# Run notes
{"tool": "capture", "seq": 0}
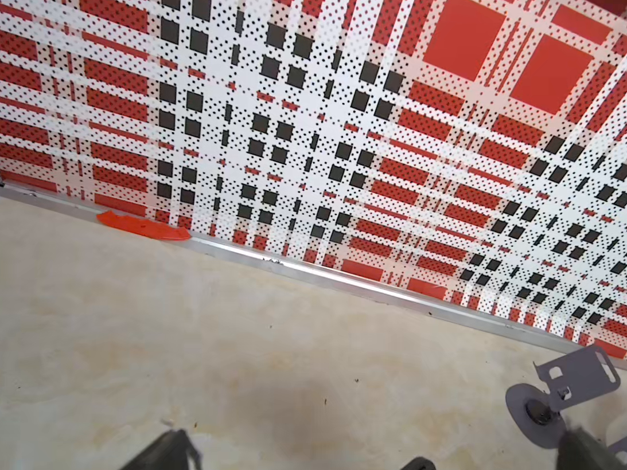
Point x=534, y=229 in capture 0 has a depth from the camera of 54 centimetres.
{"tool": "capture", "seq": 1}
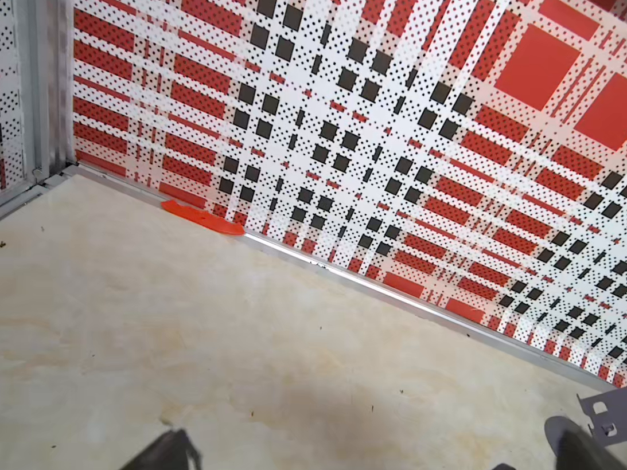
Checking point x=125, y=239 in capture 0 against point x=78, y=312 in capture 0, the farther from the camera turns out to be point x=125, y=239 in capture 0.
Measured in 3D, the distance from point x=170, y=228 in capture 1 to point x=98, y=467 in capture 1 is 27 centimetres.
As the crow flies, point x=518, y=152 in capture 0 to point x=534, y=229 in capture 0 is 13 centimetres.
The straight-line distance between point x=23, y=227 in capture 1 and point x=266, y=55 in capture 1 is 32 centimetres.
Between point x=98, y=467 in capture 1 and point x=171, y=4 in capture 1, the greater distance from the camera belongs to point x=171, y=4 in capture 1.
